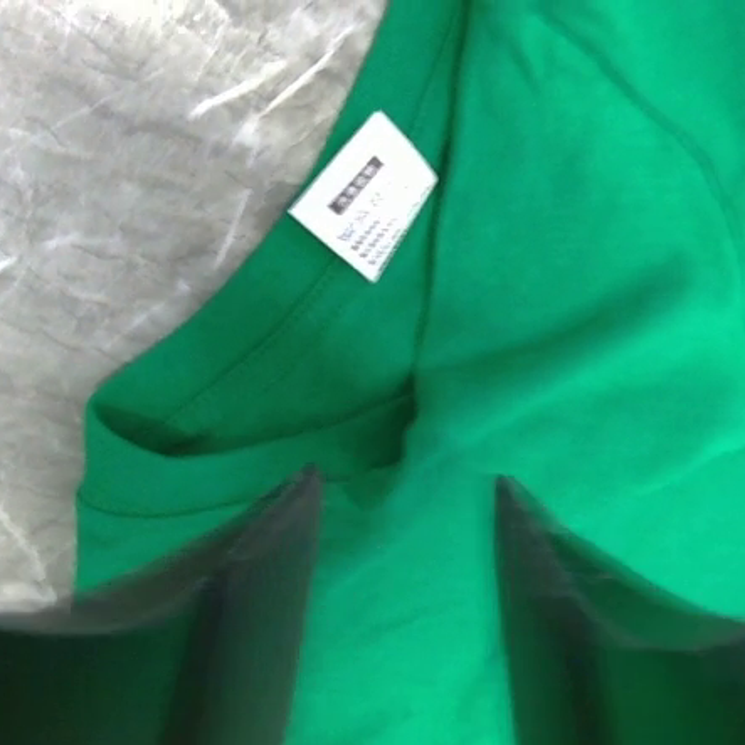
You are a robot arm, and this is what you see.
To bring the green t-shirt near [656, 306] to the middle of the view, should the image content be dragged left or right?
Left
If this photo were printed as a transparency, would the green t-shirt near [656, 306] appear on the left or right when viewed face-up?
Right
